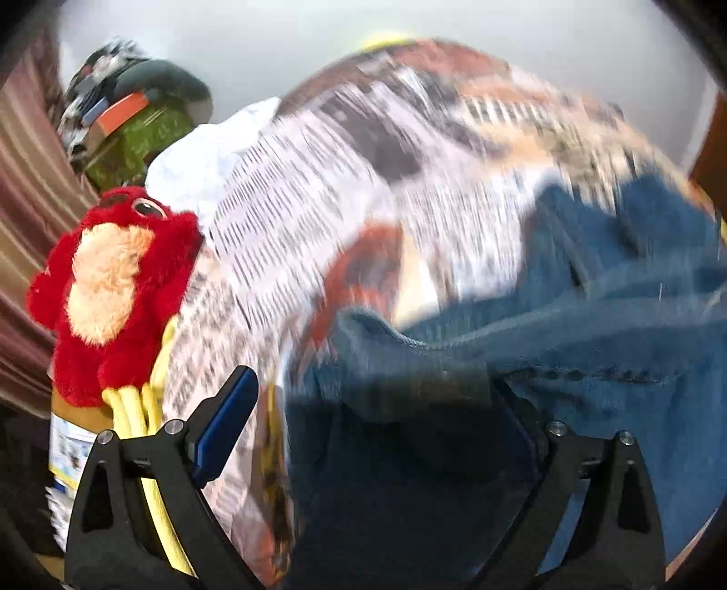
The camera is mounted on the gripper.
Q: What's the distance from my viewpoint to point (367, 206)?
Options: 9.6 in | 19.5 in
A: 9.6 in
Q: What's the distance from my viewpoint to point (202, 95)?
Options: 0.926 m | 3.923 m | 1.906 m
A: 0.926 m
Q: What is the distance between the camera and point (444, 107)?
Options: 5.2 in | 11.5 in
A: 11.5 in
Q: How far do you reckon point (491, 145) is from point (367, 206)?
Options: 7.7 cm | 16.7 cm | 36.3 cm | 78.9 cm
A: 16.7 cm
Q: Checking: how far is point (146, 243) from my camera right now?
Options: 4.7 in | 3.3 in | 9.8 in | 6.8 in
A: 9.8 in
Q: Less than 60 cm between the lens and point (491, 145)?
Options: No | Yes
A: Yes
